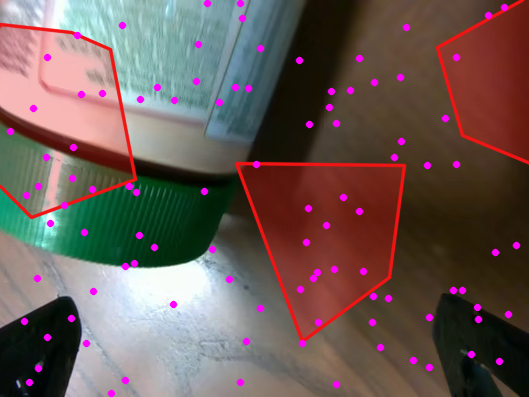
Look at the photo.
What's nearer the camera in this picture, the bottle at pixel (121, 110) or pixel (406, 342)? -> bottle at pixel (121, 110)
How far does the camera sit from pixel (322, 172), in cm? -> 12.5
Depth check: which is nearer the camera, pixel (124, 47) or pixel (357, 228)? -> pixel (124, 47)
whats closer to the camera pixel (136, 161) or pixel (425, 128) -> pixel (136, 161)
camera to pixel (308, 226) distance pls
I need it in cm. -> 12.8
